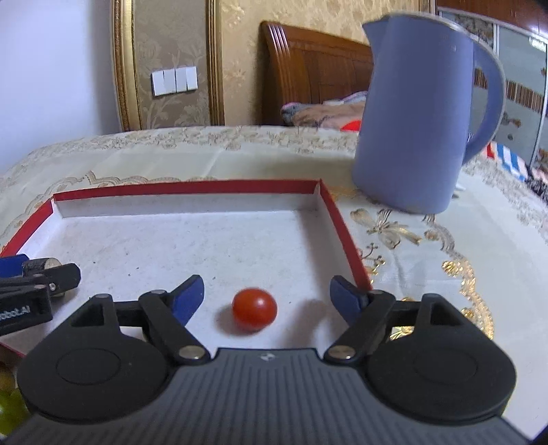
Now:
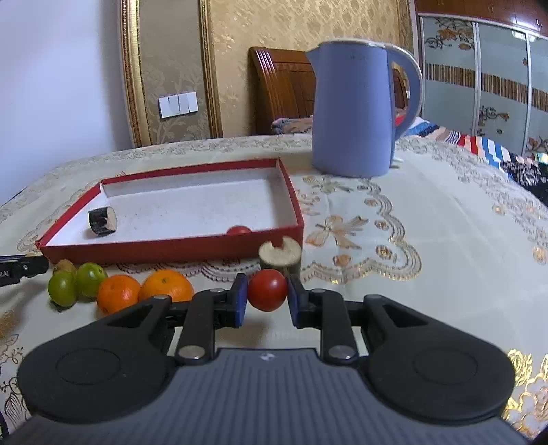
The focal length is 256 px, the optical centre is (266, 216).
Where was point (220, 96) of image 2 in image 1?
[224, 73]
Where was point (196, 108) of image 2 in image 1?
[195, 85]
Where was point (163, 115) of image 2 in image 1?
[156, 93]
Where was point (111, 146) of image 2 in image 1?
[94, 125]
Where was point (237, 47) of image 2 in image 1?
[248, 20]
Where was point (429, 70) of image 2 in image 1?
hidden
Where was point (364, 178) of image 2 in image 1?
[428, 215]
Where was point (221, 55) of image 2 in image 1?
[229, 27]
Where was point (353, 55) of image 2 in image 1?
[440, 41]
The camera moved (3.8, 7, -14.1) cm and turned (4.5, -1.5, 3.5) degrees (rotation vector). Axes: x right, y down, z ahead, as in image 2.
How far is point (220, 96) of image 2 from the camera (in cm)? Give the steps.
Match in image 1: (224, 73)
Lens distortion: too large to triangulate
Depth by eye ≈ 113.2 cm
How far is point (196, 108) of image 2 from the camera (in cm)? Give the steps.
Match in image 1: (195, 85)
Lens distortion: too large to triangulate
Depth by eye ≈ 103.6 cm
